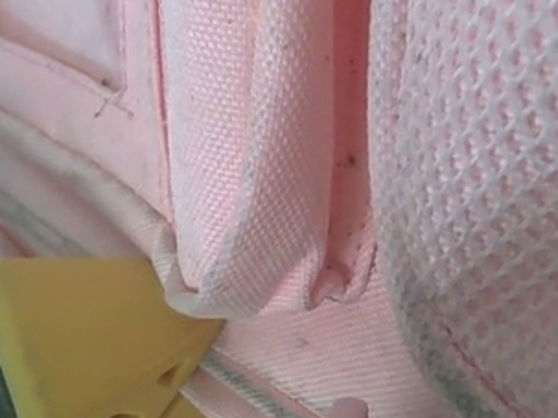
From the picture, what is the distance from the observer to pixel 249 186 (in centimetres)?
9.1

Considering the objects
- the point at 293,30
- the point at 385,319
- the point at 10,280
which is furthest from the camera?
the point at 10,280

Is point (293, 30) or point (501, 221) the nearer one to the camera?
point (501, 221)

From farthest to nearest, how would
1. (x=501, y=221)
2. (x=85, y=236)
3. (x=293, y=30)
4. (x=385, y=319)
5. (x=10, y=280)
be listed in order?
(x=85, y=236) → (x=10, y=280) → (x=385, y=319) → (x=293, y=30) → (x=501, y=221)

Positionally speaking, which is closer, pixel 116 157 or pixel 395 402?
pixel 395 402

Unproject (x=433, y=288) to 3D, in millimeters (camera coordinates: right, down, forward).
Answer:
(15, 8, 69)

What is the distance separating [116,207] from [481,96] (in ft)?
0.296

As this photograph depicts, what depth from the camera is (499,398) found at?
6.5cm

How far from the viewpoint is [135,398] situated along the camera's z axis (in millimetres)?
120

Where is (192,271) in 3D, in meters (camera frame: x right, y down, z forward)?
(-0.012, 0.009, 0.107)

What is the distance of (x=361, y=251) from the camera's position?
0.101 metres

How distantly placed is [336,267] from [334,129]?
0.022 m

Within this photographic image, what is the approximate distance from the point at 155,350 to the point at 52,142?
0.183 feet

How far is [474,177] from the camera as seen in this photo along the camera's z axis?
0.062 m

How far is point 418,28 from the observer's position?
68mm

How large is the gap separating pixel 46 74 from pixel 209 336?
0.068 meters

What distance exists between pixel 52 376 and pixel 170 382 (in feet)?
0.067

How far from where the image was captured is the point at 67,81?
0.151m

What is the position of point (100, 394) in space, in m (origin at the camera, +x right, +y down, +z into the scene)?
(-0.028, 0.029, 0.115)

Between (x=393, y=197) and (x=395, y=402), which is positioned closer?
(x=393, y=197)

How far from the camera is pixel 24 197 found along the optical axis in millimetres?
174

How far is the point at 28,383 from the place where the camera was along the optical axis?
0.372 feet
